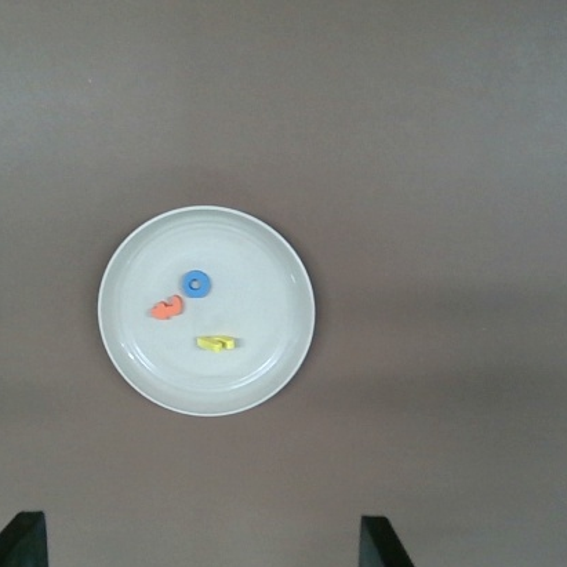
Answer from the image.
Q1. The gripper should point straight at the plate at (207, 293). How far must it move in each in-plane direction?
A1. Left by 20 mm and up by 58 mm.

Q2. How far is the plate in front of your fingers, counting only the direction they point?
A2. 348 mm.

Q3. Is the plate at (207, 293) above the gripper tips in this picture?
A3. Yes.

